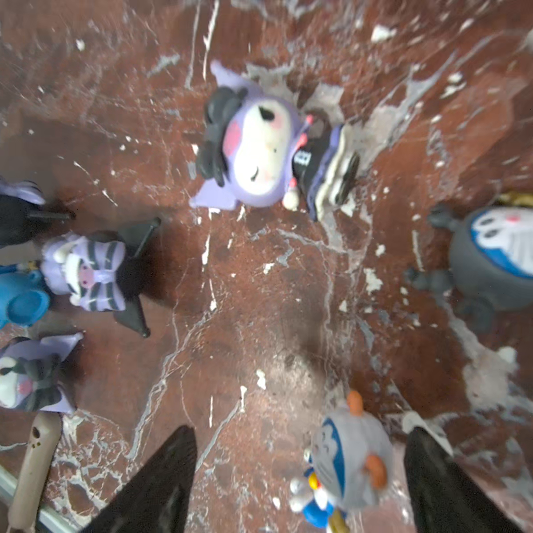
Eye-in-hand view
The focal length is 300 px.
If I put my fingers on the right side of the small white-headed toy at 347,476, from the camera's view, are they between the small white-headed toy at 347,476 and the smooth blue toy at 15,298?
No.
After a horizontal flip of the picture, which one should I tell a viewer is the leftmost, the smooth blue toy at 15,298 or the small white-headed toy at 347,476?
The small white-headed toy.
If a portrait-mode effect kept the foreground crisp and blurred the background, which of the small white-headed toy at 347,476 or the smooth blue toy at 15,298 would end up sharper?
The small white-headed toy.
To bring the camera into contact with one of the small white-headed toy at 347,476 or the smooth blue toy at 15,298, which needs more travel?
The smooth blue toy.
